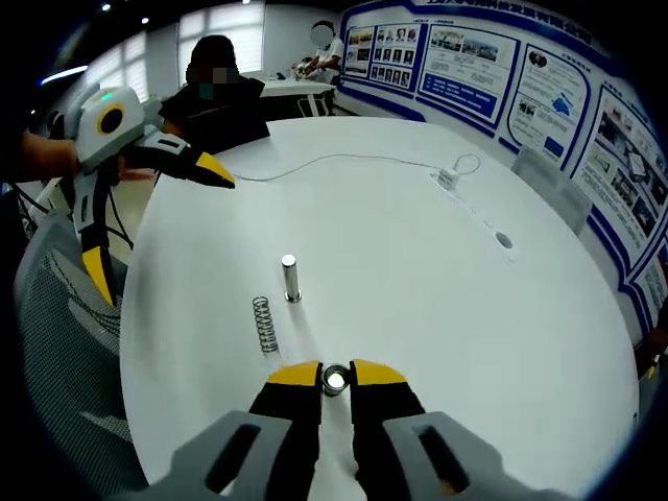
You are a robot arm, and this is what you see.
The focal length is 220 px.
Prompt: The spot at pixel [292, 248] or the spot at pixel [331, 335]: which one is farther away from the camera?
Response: the spot at pixel [292, 248]

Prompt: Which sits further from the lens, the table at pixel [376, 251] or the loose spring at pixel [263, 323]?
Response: the table

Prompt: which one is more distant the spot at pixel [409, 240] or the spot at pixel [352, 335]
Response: the spot at pixel [409, 240]

